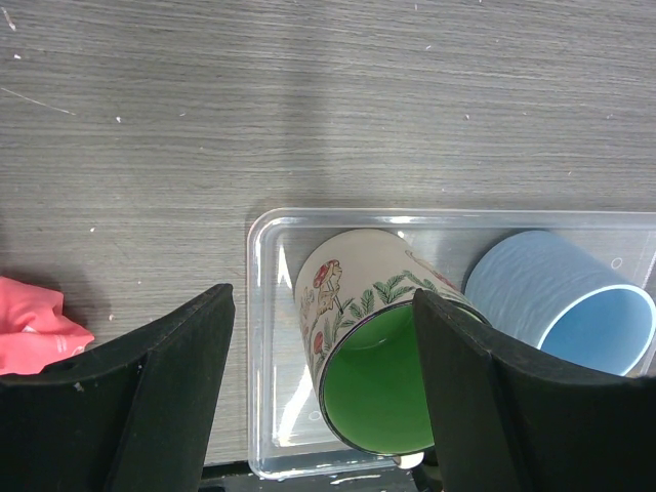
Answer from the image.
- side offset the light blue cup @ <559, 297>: Right 5.8 in
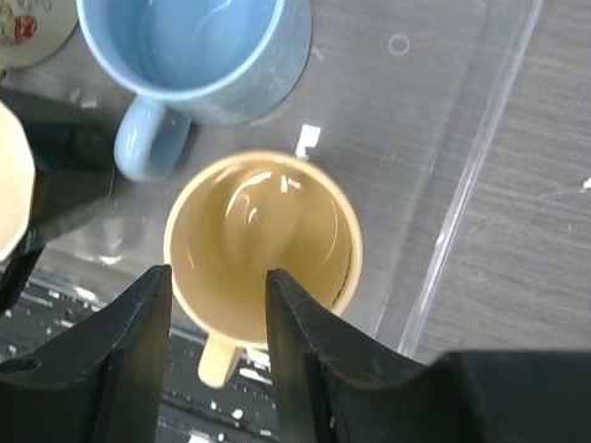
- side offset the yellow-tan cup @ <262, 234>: Right 1.0 in
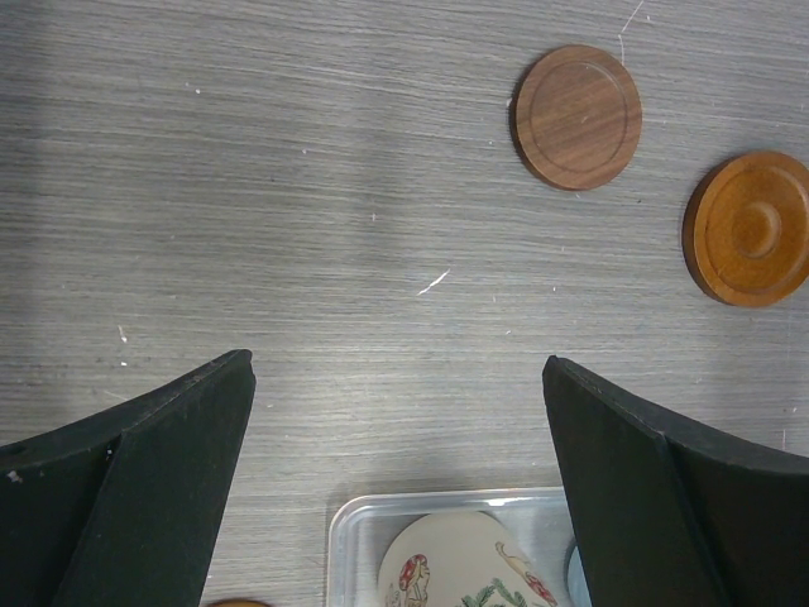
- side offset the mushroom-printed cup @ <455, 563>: Right 1.2 in
